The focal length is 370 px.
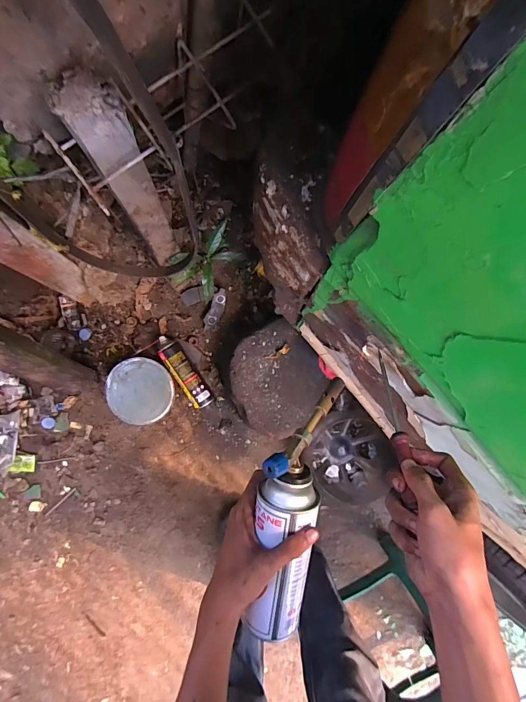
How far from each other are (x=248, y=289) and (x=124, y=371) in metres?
0.41

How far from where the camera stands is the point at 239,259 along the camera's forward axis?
1042mm

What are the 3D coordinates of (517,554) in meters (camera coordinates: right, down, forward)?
(0.420, 0.334, 0.608)

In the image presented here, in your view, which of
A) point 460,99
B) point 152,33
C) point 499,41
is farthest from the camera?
point 152,33

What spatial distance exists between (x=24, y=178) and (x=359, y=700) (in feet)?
2.99

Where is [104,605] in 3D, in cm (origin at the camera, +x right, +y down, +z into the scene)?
(-43.3, 69.4, 100.6)

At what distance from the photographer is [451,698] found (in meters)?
0.29

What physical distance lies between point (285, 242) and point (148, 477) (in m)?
0.84

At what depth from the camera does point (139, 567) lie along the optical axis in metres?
1.04

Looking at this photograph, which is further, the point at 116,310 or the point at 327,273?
the point at 116,310

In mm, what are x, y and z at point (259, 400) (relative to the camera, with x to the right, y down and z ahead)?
(-10, 128, 965)

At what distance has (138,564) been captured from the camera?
1036 mm

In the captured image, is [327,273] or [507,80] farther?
[327,273]

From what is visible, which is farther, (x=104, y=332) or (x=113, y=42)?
(x=104, y=332)

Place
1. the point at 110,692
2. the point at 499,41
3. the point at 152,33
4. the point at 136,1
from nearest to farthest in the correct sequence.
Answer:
the point at 499,41 < the point at 136,1 < the point at 152,33 < the point at 110,692

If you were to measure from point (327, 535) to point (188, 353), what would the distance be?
67.5 cm

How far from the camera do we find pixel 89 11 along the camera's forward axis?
23.5 centimetres

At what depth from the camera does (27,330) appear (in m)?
1.01

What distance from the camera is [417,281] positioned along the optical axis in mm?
321

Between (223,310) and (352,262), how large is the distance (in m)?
0.70

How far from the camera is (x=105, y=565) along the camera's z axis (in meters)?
1.02

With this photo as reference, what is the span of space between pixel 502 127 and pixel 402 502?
0.31 meters

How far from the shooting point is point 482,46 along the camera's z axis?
0.17 metres
